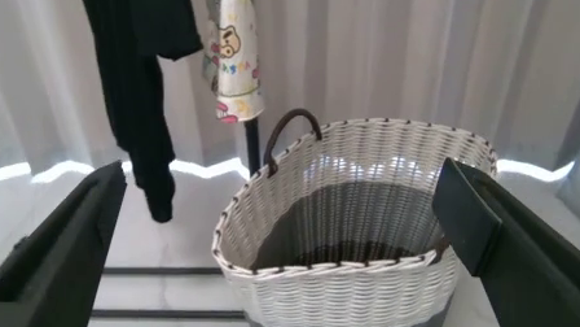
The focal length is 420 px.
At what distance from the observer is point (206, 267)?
1.14m

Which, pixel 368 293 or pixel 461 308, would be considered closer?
pixel 368 293

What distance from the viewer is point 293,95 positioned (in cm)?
137.9

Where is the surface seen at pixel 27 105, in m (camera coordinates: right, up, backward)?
(-0.929, 0.206, -1.409)

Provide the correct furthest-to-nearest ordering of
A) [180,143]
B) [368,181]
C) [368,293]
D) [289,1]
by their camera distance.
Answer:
[180,143] → [289,1] → [368,181] → [368,293]

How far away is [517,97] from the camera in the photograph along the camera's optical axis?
1391mm

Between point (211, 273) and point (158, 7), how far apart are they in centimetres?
78.0

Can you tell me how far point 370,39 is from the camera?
50.46 inches

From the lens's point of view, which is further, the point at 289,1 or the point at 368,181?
the point at 289,1

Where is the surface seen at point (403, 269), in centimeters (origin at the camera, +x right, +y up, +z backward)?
(13.6, -12.9, -52.2)

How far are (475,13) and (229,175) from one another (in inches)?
35.22

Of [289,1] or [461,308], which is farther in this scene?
[289,1]

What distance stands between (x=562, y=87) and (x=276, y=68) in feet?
2.84

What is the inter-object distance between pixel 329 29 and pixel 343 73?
5.70 inches

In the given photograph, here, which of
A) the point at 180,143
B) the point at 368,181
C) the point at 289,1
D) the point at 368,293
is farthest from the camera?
the point at 180,143

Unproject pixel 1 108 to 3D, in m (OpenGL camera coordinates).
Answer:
(-1.035, 0.200, -1.419)

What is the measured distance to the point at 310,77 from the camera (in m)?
1.35

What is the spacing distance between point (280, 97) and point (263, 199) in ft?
2.39

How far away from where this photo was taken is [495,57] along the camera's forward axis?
52.05 inches

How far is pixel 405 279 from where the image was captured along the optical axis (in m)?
0.54

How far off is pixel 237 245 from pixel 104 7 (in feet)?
1.36

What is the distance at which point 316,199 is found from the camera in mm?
881

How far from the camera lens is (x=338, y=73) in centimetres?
134.3
